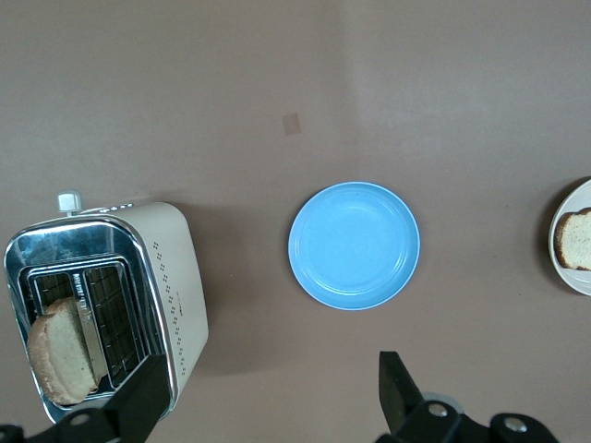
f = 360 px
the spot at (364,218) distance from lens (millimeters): 546
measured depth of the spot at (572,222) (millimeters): 540
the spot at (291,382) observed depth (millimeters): 596
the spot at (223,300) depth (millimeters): 571
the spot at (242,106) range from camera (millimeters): 525
